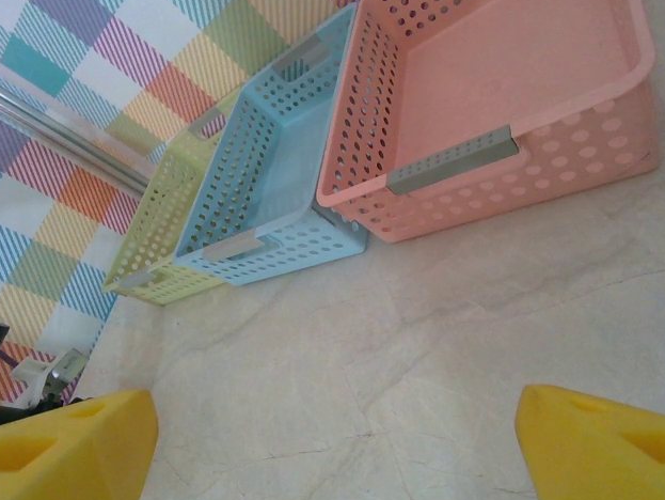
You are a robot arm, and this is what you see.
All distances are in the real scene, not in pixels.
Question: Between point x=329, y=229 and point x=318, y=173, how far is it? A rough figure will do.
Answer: about 46 mm

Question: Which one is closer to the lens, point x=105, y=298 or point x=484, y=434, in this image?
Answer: point x=484, y=434

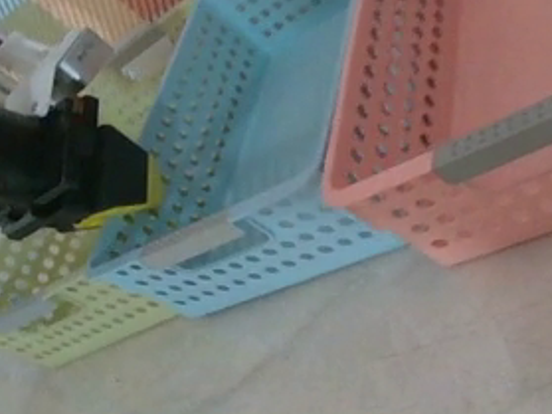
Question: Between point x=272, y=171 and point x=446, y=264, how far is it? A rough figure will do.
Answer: about 209 mm

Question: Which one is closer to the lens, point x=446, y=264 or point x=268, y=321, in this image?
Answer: point x=446, y=264

